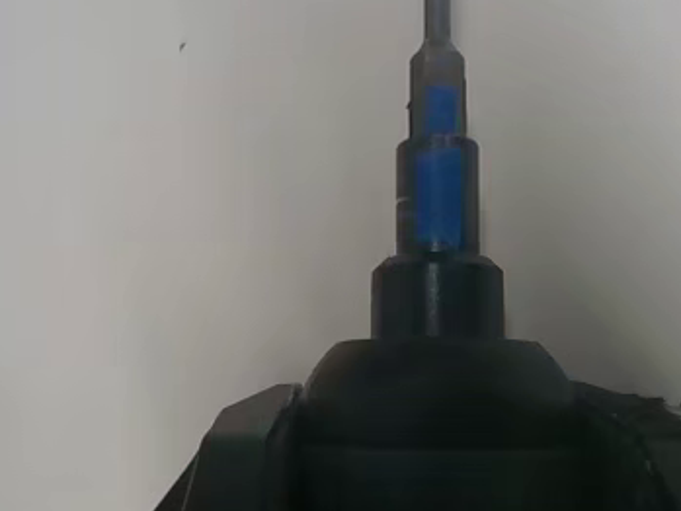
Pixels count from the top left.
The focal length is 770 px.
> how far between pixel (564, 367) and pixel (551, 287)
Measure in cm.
about 1.0 cm
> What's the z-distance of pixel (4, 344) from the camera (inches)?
about 6.3 in
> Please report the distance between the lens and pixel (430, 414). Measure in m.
about 0.078 m
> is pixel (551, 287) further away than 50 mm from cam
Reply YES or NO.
YES
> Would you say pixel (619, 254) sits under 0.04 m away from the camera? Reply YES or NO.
NO
